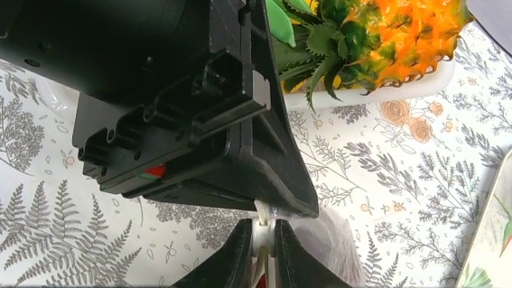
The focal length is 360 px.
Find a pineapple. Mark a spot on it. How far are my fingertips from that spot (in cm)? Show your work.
Where the fingertips would meet: at (264, 228), depth ≈ 14.9 cm
Pineapple: at (403, 7), depth ≈ 23.7 cm
Forward = object depth - fingertip depth = 23.7 - 14.9 = 8.8 cm
Right of the fingertips ≈ 9.3 cm
Down from the fingertips ≈ -13.7 cm
Straight-line distance = √(forward² + right² + down²) = √(8.8² + 9.3² + (-13.7)²) = 18.8 cm
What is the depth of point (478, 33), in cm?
47.1
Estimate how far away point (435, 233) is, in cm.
41.1
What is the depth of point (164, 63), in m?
0.099
